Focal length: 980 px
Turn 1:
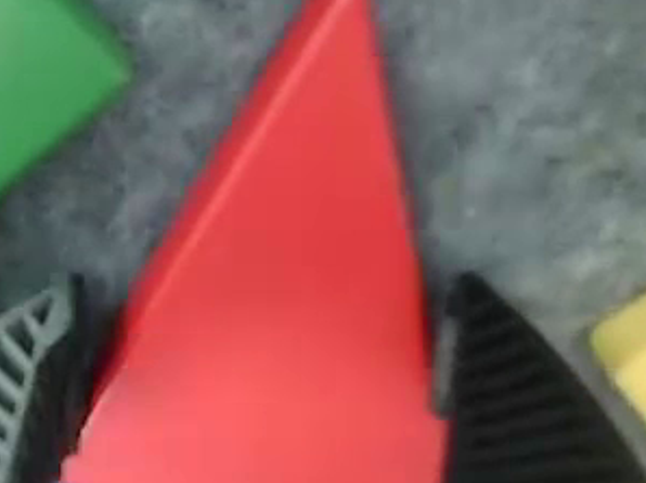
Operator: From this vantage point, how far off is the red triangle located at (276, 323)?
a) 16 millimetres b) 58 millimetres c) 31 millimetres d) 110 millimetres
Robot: d) 110 millimetres
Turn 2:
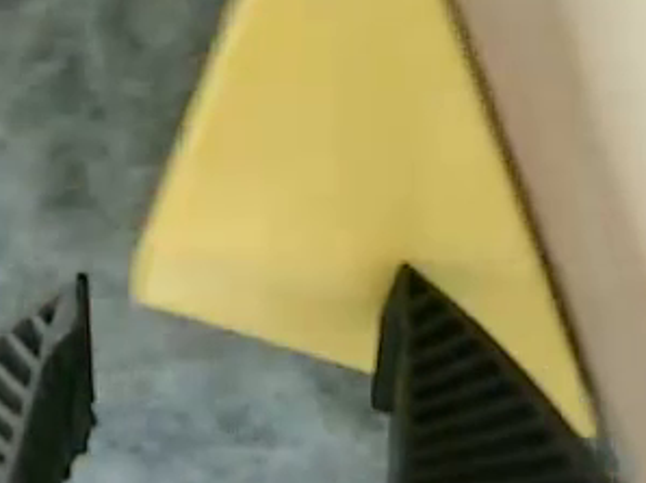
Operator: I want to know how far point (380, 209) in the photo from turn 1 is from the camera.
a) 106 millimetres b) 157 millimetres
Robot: a) 106 millimetres
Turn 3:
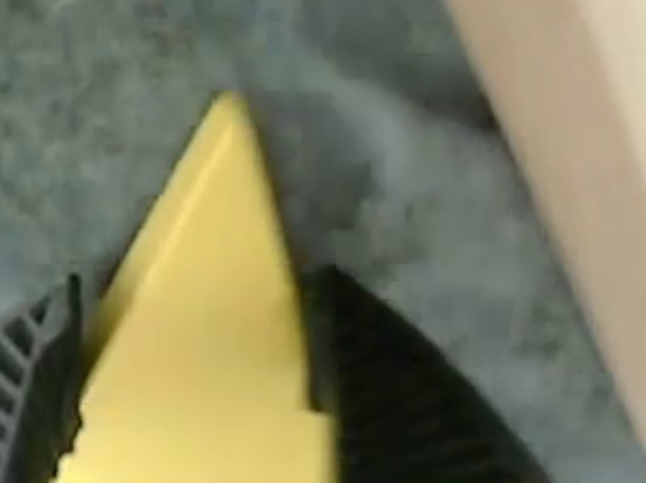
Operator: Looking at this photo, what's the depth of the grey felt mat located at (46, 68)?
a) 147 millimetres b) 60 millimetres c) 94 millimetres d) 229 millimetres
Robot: c) 94 millimetres
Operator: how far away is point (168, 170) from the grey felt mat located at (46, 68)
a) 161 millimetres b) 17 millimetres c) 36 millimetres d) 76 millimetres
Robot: b) 17 millimetres
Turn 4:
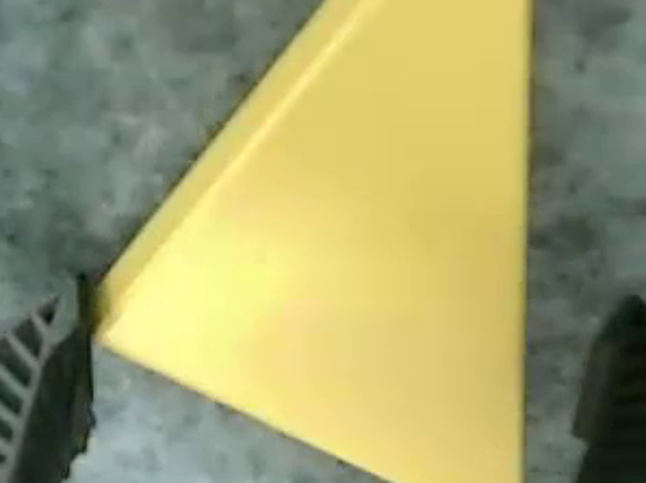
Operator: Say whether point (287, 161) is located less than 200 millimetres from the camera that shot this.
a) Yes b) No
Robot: a) Yes
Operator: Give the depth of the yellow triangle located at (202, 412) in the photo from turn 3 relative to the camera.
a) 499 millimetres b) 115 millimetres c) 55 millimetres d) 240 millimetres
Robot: b) 115 millimetres
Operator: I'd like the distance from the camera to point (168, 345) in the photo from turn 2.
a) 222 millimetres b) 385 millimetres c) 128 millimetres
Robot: c) 128 millimetres
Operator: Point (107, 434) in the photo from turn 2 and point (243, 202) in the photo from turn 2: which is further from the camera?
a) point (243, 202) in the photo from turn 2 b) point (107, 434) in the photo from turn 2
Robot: b) point (107, 434) in the photo from turn 2
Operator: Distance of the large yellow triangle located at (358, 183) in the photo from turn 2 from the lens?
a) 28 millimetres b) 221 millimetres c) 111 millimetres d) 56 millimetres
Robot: c) 111 millimetres
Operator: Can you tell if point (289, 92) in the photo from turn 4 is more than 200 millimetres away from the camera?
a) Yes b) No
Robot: b) No
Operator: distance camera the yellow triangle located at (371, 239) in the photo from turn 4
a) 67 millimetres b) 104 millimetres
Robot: b) 104 millimetres
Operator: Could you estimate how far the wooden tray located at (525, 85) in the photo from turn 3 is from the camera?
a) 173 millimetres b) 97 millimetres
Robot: b) 97 millimetres
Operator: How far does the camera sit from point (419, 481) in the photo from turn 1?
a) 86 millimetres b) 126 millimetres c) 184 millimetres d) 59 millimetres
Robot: b) 126 millimetres
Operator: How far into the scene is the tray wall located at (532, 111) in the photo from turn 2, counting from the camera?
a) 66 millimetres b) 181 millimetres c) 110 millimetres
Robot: c) 110 millimetres
